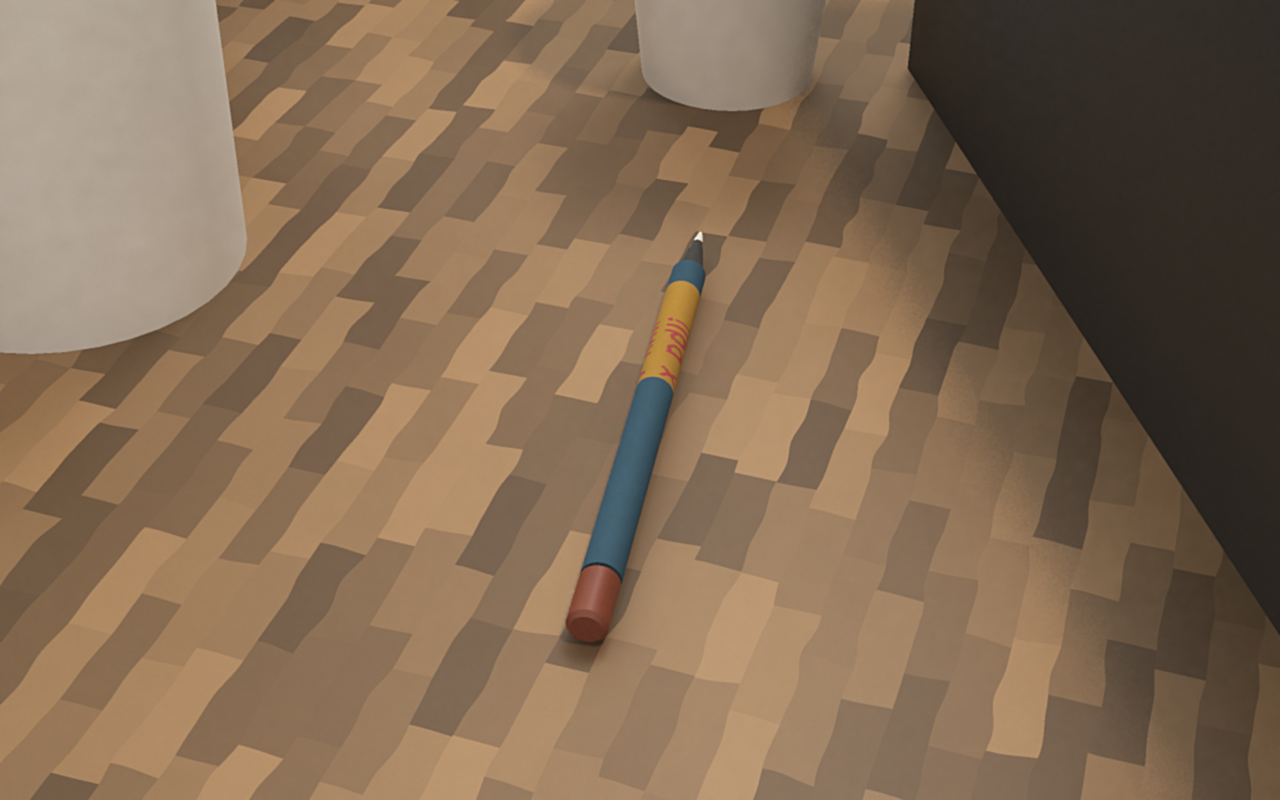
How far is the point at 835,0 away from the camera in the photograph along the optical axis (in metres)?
0.59

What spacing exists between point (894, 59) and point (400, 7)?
15.4 centimetres

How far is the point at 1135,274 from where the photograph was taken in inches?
16.09

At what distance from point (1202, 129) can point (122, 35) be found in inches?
8.81

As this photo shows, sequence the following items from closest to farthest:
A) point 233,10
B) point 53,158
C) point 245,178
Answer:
1. point 53,158
2. point 245,178
3. point 233,10

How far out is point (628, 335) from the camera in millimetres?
439

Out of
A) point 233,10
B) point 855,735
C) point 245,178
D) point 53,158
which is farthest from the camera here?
point 233,10

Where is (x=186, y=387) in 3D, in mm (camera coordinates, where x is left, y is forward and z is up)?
(102, 421, 3)

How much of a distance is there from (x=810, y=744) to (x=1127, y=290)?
0.14 meters

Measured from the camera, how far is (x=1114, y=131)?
41.2cm

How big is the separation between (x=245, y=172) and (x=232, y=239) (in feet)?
0.17

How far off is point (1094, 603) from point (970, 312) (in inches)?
4.04

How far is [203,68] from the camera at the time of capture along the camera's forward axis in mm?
425

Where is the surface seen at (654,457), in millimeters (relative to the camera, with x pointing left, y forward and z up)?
(-3, 394, -12)

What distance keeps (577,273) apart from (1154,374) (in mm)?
141

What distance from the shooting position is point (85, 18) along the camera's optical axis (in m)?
0.39

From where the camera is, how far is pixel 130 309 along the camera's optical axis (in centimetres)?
43.2

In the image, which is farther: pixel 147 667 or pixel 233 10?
pixel 233 10

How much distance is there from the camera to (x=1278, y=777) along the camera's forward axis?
0.33 meters

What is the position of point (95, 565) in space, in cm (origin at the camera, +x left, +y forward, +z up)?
(10.8, 37.2, -3.3)

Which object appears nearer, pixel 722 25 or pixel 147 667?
pixel 147 667

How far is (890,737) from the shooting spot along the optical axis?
337mm
